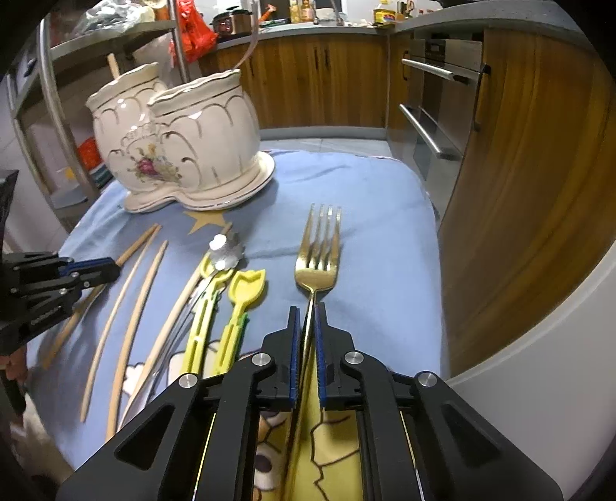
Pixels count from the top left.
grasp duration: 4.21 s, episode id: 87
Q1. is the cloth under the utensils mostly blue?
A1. Yes, light blue

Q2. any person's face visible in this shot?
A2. No, none visible

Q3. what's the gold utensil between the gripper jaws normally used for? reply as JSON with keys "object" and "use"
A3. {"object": "fork", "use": "picking up and eating food"}

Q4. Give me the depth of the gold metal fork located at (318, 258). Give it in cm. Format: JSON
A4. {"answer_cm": 14.9}

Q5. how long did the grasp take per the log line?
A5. 4.21 s

